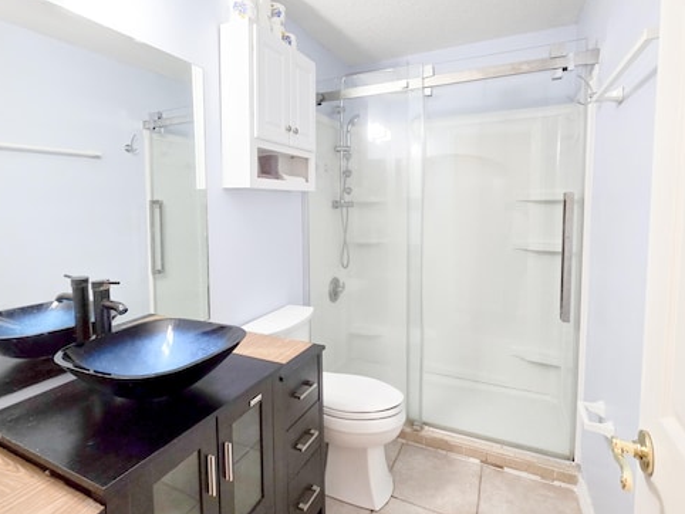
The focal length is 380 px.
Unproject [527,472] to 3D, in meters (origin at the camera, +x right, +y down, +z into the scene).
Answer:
(0.95, 1.11, 2.12)

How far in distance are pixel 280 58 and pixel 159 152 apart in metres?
0.77

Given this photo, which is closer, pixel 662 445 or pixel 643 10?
pixel 662 445

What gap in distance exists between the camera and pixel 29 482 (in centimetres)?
77

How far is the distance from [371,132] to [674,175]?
2077mm

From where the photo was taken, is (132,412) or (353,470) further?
(353,470)

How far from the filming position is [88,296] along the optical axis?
44.0 inches

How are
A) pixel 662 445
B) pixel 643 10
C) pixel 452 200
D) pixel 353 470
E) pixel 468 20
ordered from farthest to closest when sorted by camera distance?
pixel 452 200, pixel 468 20, pixel 353 470, pixel 643 10, pixel 662 445

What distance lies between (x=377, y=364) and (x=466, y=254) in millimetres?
996

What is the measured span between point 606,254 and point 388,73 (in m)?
1.55

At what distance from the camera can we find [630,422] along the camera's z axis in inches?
49.2

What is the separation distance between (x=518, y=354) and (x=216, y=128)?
91.1 inches

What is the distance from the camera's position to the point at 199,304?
1.65 meters

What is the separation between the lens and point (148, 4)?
4.31 ft

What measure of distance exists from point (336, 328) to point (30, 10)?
227cm

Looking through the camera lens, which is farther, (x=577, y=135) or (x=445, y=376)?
(x=445, y=376)

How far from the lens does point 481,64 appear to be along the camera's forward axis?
259 cm

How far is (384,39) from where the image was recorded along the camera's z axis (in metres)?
2.45

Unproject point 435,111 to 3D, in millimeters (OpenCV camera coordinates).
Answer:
(651, -1045, 2679)

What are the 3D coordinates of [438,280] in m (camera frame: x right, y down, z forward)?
(0.69, 0.16, 2.86)

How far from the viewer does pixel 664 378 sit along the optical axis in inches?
26.3

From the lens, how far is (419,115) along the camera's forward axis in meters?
2.38

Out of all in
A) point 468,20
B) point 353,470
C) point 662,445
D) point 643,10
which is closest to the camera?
point 662,445
